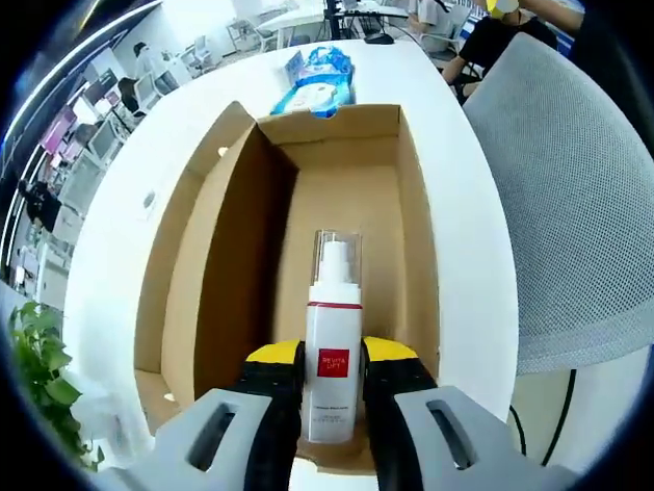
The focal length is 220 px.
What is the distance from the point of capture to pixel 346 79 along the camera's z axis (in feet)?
1.01

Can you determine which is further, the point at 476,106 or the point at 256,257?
the point at 476,106

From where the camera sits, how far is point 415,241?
0.544ft

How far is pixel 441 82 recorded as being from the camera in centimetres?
33.0

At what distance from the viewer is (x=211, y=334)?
13.9cm

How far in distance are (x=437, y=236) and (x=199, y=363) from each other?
24.7 centimetres

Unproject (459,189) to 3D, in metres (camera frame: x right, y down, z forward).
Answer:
(0.163, -0.068, 0.230)

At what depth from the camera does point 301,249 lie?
0.23 meters

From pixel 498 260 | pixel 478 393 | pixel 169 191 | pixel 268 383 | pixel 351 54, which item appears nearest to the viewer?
pixel 268 383

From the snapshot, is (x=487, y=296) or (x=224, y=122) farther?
(x=224, y=122)

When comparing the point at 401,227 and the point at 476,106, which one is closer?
the point at 401,227

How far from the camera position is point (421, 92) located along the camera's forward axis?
31.8 cm

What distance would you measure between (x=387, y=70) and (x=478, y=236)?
42.4 centimetres

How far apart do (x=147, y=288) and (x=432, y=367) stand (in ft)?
1.00

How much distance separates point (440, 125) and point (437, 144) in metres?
0.05

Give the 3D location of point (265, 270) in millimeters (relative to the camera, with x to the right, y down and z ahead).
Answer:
(-64, 27, 222)

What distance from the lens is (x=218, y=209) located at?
16.0 centimetres

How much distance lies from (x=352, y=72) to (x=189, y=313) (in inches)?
20.75

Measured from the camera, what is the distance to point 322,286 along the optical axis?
109 millimetres

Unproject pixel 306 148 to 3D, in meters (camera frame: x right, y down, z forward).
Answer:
(-0.024, -0.111, 0.233)

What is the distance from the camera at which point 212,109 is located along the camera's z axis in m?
0.42

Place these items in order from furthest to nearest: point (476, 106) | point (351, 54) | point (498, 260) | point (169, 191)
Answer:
point (351, 54), point (169, 191), point (476, 106), point (498, 260)

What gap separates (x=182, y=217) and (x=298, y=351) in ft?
0.87
